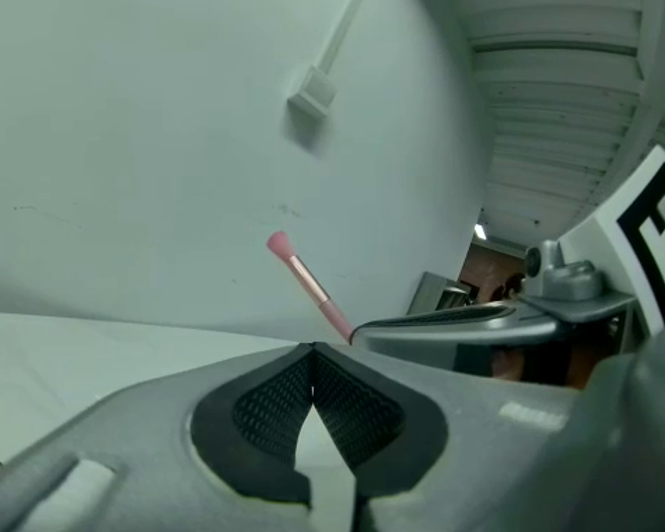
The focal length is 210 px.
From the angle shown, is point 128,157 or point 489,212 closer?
point 128,157

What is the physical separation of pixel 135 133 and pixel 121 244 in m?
0.194

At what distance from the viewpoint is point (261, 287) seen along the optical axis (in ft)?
1.639

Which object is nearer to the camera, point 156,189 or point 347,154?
point 156,189

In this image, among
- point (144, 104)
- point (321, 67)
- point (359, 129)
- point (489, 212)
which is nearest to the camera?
point (144, 104)

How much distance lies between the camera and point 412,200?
2.731 feet

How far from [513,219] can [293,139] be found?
4738 mm

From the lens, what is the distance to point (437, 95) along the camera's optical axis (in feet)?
2.405

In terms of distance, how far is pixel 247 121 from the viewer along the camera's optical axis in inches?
13.13

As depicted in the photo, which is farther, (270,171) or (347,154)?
(347,154)

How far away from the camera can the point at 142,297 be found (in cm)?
32.1

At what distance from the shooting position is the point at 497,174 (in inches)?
95.02

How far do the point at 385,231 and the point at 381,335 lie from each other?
70.7 centimetres

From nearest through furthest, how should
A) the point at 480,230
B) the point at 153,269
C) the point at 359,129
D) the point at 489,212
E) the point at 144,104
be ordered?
the point at 144,104
the point at 153,269
the point at 359,129
the point at 489,212
the point at 480,230

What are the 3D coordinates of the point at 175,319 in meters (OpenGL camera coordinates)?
(-0.330, -0.124, -0.382)

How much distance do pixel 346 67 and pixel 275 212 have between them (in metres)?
0.434

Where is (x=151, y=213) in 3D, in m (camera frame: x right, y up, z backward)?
(-0.317, 0.085, -0.289)

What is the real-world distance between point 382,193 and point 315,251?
1.047ft

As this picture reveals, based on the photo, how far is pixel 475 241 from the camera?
4.742 m

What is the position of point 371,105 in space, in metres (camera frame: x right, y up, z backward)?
(0.124, 0.468, -0.516)

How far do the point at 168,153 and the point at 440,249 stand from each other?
53.99 inches

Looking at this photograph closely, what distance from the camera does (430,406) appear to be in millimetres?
56

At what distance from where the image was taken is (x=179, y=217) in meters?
0.326
